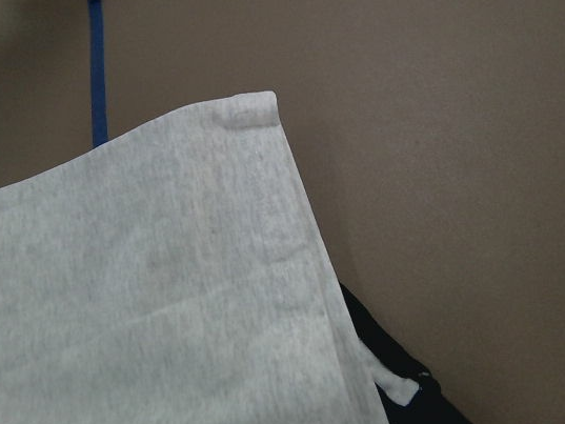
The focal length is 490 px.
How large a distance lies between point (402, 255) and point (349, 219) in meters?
0.032

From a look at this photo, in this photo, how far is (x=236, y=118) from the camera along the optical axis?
10.58 inches

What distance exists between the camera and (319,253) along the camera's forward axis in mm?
241

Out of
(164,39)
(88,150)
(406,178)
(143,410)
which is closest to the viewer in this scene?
(143,410)

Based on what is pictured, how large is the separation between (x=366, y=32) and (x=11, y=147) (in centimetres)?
23.9

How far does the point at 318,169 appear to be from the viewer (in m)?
0.268

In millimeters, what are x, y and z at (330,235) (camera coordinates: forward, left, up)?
(251, -25, -12)

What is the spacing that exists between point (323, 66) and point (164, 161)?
0.369 feet

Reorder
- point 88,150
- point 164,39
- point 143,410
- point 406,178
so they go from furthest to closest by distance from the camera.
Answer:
point 164,39 → point 88,150 → point 406,178 → point 143,410

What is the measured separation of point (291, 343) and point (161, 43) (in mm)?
219

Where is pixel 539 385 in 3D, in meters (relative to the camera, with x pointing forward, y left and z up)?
(0.206, -0.108, -0.073)

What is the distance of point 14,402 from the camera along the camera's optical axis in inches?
9.51

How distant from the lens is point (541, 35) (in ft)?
0.915

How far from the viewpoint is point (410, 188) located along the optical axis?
0.253 m

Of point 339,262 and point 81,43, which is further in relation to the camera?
point 81,43

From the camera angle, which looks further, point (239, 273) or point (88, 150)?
point (88, 150)

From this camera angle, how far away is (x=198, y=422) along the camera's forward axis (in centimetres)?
22.1

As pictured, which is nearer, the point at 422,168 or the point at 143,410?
the point at 143,410

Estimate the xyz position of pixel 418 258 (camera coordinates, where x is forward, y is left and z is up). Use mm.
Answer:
(238, -66, -22)

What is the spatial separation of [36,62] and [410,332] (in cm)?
30.7

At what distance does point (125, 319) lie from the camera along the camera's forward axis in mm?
249

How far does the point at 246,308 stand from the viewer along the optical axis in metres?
0.238

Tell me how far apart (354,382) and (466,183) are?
114mm
